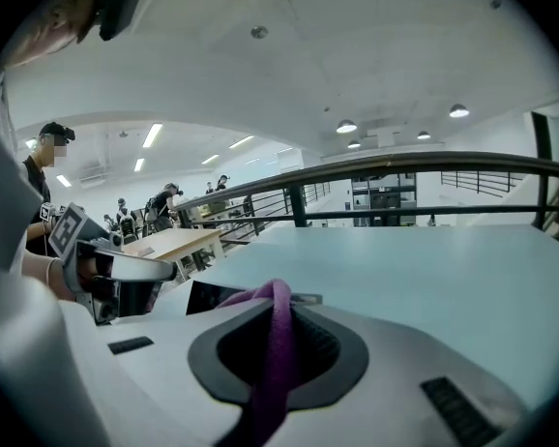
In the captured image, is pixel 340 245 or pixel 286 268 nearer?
pixel 286 268

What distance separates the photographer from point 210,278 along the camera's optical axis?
37.4 centimetres

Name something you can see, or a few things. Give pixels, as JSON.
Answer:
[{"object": "cloth", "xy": [276, 351]}]

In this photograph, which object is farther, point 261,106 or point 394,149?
point 394,149

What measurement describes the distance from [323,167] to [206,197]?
3.204ft

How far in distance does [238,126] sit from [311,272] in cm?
272.2

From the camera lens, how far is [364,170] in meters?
0.53

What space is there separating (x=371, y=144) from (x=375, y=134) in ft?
1.70

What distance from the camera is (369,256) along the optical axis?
33.8 cm

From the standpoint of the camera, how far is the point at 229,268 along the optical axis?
0.41m

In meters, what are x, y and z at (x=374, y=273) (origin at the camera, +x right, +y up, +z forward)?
(0.207, -0.108, 0.276)

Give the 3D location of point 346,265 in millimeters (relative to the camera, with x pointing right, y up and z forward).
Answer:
(163, -102, 329)

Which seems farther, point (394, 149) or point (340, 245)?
point (394, 149)

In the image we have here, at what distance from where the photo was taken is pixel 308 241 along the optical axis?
0.51 m

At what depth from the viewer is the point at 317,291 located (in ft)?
0.88

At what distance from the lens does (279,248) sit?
1.652 feet

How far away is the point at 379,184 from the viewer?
19.318ft

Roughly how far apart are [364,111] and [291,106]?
2.22m
